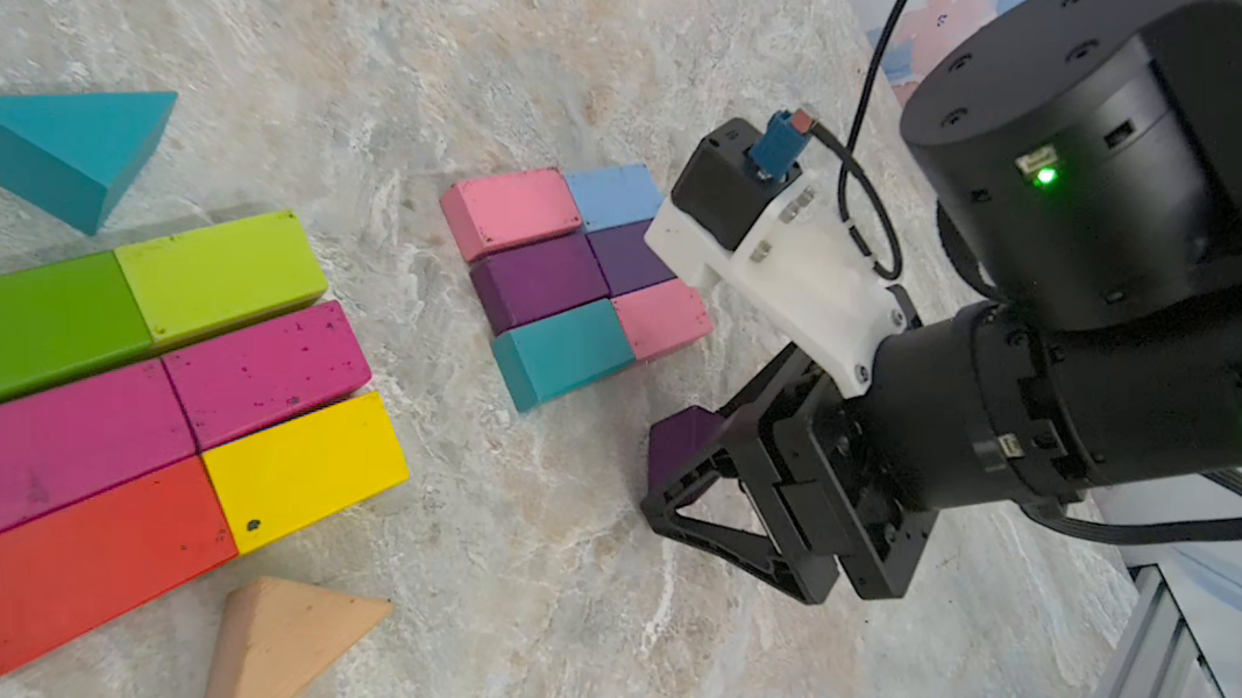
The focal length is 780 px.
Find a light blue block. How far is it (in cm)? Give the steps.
Position in the image: (58, 149)
Edge pixels: (62, 96), (66, 223)
Apparent span = sqrt((66 - 62)**2 + (223 - 96)**2) = 127 px
Actual span ~ 3.5 cm
Distance from the camera = focal length * actual span / apparent span = 780 * 3.5 / 127 = 21.5 cm
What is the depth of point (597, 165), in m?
0.40
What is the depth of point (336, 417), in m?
0.25
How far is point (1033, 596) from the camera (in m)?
0.50
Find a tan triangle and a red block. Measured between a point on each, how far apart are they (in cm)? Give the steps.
Tan triangle: at (291, 629), depth ~ 20.8 cm
Red block: at (66, 571), depth ~ 19.5 cm
Difference across the image ~ 5.5 cm
Depth difference = 20.8 - 19.5 = 1.3 cm
Distance = sqrt(difference across the image**2 + depth difference**2) = sqrt(5.5**2 + 1.3**2) = 5.7 cm
